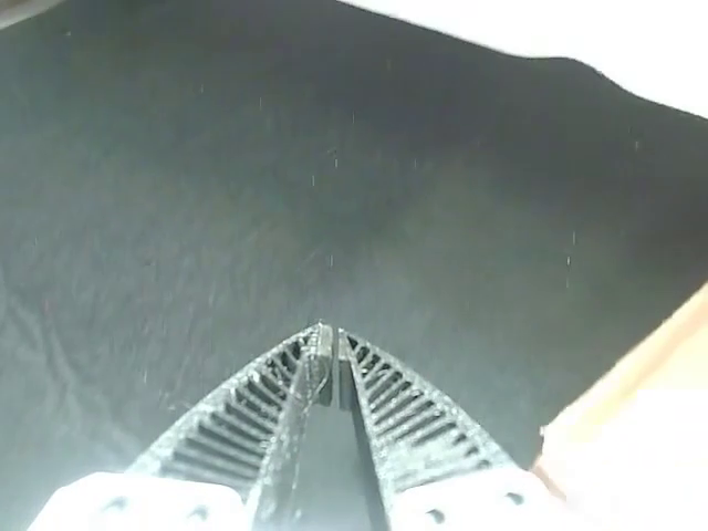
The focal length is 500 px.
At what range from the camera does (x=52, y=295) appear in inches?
9.88

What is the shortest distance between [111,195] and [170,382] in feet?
0.410

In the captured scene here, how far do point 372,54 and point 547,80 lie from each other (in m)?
0.103

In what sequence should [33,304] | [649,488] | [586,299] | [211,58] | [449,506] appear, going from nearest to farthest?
[449,506] → [649,488] → [586,299] → [33,304] → [211,58]

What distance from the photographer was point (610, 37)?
285mm

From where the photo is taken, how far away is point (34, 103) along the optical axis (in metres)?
0.338

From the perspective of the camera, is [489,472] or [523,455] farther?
[523,455]

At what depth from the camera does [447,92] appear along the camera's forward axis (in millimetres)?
280

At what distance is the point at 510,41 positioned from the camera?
0.300 meters

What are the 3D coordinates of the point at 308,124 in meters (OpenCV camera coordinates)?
(-0.023, -0.075, 0.282)

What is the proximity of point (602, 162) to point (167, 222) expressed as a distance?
217mm

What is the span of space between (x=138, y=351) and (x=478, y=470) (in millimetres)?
178

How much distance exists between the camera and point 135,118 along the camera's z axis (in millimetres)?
311

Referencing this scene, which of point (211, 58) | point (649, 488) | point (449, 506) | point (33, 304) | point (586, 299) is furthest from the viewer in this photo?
point (211, 58)

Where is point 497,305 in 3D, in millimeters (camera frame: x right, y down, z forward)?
(61, 20, 208)

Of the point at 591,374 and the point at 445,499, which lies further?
the point at 591,374

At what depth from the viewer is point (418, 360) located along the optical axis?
0.646ft

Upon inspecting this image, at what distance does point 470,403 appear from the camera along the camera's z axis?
0.186 m

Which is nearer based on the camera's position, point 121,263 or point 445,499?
point 445,499

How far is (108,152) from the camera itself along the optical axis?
29.7 centimetres

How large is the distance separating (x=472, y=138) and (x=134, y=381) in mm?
197

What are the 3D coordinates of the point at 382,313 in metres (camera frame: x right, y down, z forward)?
(0.014, 0.023, 0.210)

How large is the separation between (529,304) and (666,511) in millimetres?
83
